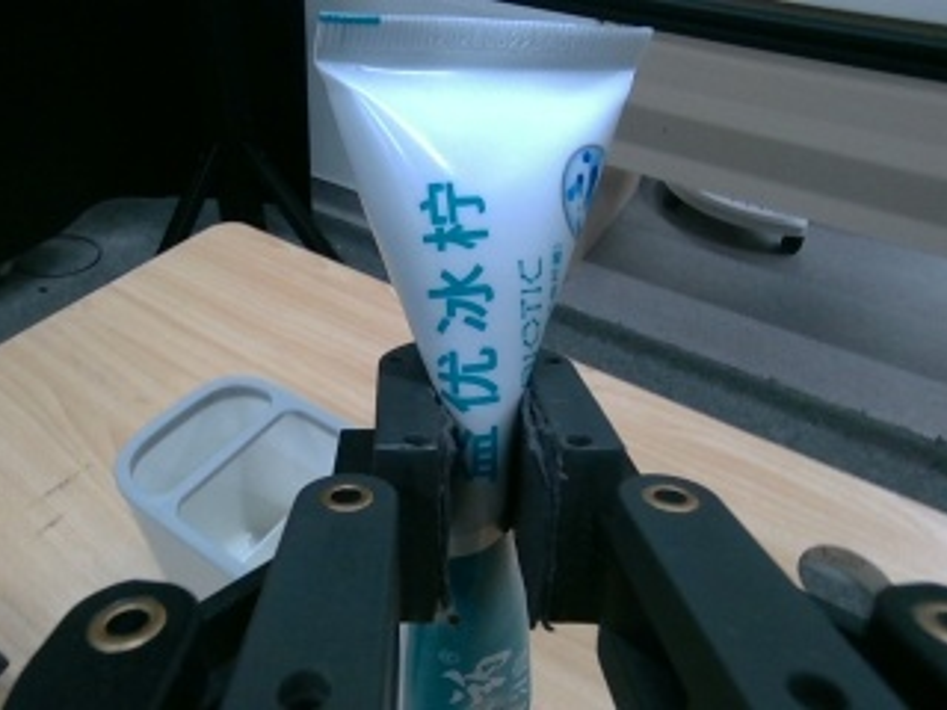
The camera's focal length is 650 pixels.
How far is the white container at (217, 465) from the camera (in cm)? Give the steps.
Actual span: about 8.7 cm
Opposite edges: (157, 560), (276, 388)
Apparent span = sqrt((276 - 157)^2 + (560 - 388)^2) = 209 px
Depth = focal length * actual span / apparent span = 650 * 8.7 / 209 = 27.1 cm
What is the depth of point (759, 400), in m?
1.306
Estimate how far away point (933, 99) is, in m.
1.013
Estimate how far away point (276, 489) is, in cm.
29.0
